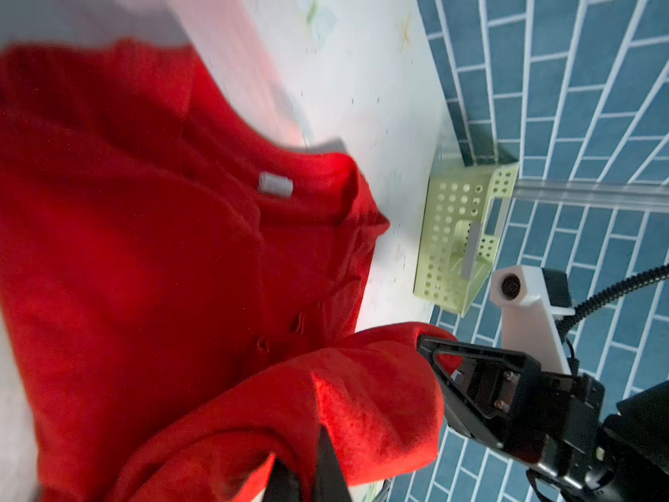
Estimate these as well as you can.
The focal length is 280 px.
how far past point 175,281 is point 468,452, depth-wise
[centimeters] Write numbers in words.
fifty-three centimetres
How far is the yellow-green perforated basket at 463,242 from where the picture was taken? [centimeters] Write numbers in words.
forty-five centimetres
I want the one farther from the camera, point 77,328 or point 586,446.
point 586,446
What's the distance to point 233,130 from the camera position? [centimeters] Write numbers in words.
fifteen centimetres
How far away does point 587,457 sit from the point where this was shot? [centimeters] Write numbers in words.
seventeen centimetres
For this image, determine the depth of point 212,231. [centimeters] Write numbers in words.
fourteen centimetres
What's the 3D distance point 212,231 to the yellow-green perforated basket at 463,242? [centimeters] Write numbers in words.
forty centimetres
